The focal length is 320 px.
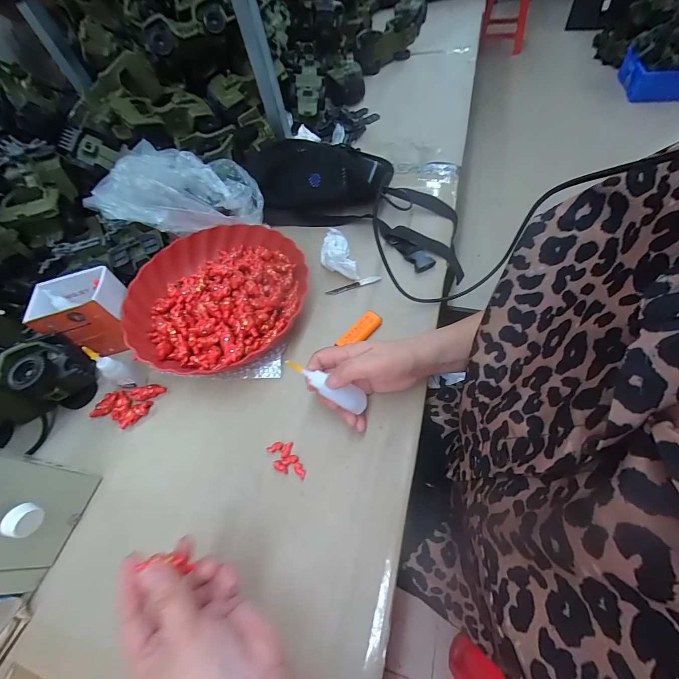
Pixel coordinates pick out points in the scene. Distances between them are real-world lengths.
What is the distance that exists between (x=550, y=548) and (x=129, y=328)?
1.560 ft

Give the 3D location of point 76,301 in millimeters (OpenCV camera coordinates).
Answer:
(-361, -53, 436)

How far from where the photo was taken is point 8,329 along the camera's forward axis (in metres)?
0.458

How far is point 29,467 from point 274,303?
0.286 metres

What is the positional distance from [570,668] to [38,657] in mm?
421

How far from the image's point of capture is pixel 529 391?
0.772 ft

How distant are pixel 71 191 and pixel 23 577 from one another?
0.554 m

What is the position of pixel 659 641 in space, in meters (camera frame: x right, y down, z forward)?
(0.137, 0.129, 0.136)

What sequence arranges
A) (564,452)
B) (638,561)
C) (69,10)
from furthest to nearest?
(69,10)
(564,452)
(638,561)

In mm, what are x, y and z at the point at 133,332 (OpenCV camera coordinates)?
(-270, -9, 417)

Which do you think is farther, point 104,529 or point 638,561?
point 104,529

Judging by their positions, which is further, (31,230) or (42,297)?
(31,230)

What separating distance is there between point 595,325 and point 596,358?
0.076 ft

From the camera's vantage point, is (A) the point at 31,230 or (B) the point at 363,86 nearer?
(A) the point at 31,230

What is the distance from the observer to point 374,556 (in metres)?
0.298

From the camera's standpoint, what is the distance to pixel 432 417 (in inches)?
18.32

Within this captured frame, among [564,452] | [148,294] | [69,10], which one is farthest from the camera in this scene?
[69,10]

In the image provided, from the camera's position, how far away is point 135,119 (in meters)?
0.597

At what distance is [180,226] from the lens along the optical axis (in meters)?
0.466

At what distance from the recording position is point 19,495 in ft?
0.943

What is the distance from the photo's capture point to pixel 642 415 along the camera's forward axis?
0.144 meters

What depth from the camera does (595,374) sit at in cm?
19.4

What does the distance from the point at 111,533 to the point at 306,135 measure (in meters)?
0.794
